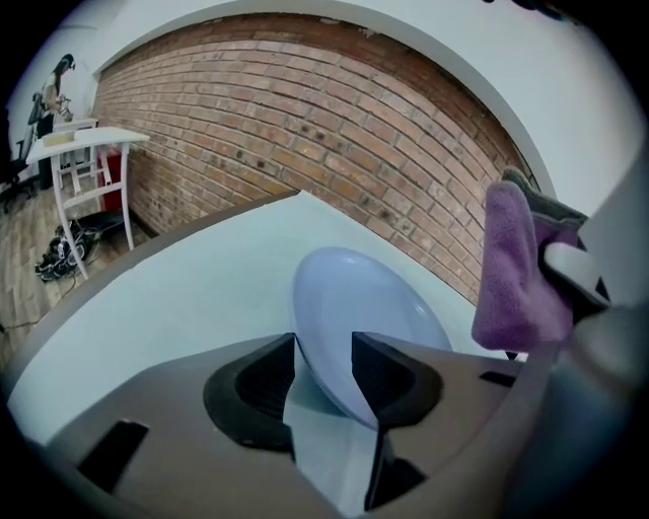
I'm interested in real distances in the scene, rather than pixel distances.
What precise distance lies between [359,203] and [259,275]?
0.46m

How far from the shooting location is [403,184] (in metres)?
0.47

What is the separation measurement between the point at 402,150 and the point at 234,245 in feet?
1.83

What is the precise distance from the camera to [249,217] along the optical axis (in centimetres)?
24.2

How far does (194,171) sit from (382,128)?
806 mm

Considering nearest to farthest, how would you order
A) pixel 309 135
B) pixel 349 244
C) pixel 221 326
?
1. pixel 221 326
2. pixel 349 244
3. pixel 309 135

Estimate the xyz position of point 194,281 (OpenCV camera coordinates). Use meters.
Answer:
(-0.121, 0.021, 0.116)

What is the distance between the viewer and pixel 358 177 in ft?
1.58

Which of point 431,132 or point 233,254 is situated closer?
point 233,254

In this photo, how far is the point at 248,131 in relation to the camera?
17.26 inches

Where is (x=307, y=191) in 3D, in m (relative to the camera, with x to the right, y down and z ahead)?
(-0.062, -0.245, 0.528)

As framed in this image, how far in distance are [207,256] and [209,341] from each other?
92 mm

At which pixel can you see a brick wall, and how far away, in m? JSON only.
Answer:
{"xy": [304, 132], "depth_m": 0.430}

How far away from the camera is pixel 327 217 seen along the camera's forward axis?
0.45 metres

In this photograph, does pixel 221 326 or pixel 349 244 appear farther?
pixel 349 244

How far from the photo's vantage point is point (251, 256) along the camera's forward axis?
0.18 metres

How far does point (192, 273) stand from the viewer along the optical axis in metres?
0.12

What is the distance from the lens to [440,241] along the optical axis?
0.54 metres
